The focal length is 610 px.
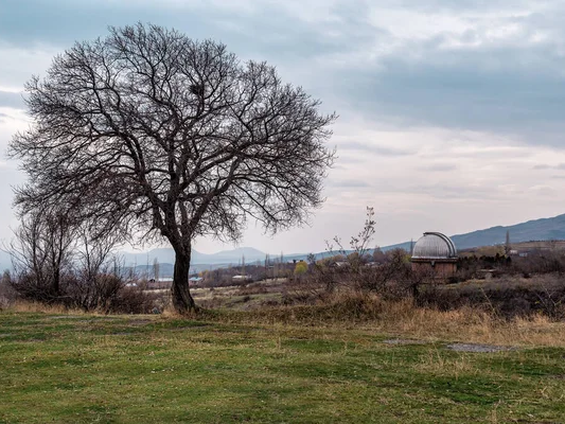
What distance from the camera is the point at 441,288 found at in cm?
2770

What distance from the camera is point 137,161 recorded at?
65.8 ft

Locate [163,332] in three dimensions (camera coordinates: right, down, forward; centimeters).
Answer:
(-318, 322, 1614)

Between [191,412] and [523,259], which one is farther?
[523,259]

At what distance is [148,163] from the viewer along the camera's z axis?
19737 millimetres

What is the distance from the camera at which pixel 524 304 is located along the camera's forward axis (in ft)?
103

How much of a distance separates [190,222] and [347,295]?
607 centimetres

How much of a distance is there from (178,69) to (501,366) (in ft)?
47.2

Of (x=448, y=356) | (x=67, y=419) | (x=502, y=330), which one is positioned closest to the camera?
(x=67, y=419)

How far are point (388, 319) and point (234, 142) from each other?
762 cm

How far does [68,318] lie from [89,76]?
7.95m

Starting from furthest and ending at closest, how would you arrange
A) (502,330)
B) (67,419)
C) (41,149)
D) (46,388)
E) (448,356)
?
1. (41,149)
2. (502,330)
3. (448,356)
4. (46,388)
5. (67,419)

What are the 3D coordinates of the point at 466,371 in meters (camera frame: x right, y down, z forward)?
(2.97, 2.57, 9.83)

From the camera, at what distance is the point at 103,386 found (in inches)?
346

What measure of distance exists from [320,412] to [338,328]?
10.9 metres

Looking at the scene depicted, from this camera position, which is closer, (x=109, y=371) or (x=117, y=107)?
(x=109, y=371)

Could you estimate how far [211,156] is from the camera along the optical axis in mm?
20031

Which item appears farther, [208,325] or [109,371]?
[208,325]

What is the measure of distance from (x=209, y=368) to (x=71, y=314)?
12.8 m

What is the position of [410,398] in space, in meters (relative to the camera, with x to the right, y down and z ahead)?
(1.69, 2.45, 8.00)

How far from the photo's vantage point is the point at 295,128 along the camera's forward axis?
66.5 ft

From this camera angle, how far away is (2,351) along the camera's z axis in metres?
12.3

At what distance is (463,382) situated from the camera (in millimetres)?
9109
